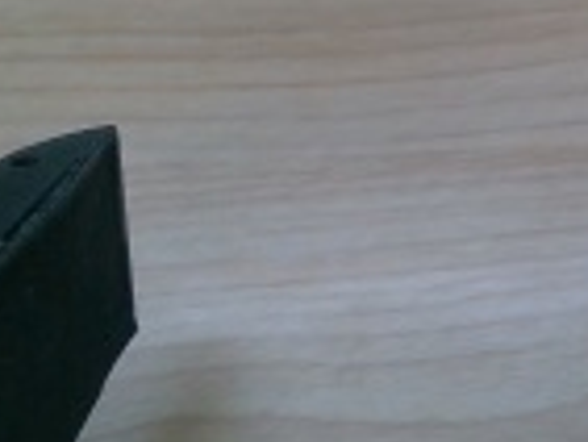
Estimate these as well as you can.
Point x=181, y=314 appears at a camera distance of 12 centimeters.
Depth comparison of point x=498, y=231 and point x=210, y=2: the farther is point x=210, y=2.
The distance from the camera to point x=439, y=369 is 12 centimeters.
Relative to the camera, point x=352, y=85 sits at a depth of 14 centimeters.
Point x=544, y=60 appears at a camera distance of 13 centimeters.
In this image, the depth of point x=268, y=423 is roughly 12 centimeters.
